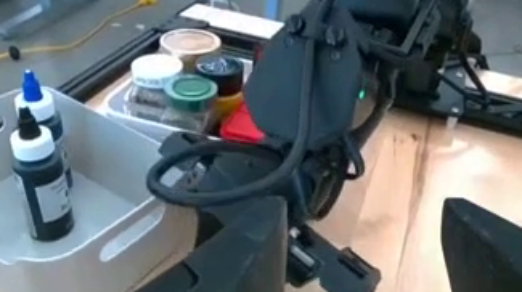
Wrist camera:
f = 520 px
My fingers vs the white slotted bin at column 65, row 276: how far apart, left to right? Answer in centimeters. Roughly 17.7 centimeters to the left.
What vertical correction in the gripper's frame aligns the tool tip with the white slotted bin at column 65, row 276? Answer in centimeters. The gripper's vertical error to the white slotted bin at column 65, row 276, expressed in its own frame, is 14.6 centimeters down.
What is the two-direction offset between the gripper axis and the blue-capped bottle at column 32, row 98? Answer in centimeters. Shift 23.8 centimeters to the left and 5.7 centimeters down.
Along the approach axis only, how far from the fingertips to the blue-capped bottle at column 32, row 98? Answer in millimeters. Close to 296 millimeters.
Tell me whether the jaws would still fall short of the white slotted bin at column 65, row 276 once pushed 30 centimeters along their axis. No.
